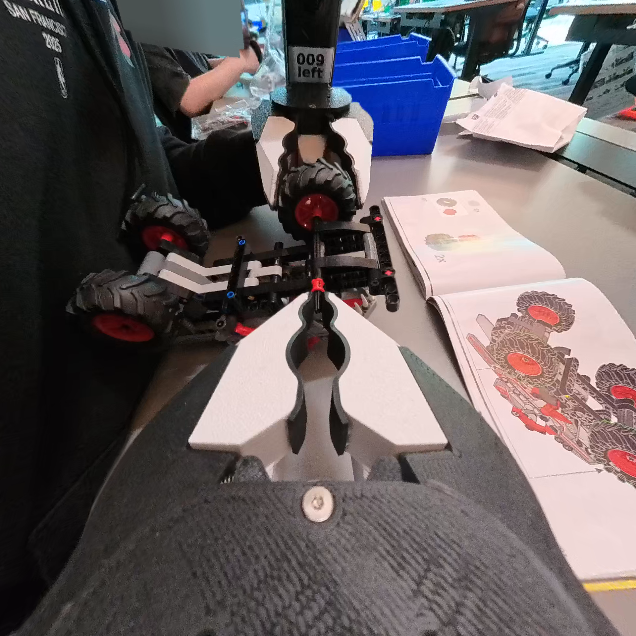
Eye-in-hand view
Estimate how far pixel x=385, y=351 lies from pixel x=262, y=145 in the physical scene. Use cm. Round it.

They're about 19 centimeters apart.

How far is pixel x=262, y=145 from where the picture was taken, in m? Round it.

It's 0.20 meters away.

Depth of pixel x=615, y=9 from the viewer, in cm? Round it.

Pixel x=615, y=9 sits about 121 centimeters away.

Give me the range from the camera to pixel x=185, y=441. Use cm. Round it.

About 6 centimeters.

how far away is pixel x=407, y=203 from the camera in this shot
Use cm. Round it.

36 centimeters from the camera.

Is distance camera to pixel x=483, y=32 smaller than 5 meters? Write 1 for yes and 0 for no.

1

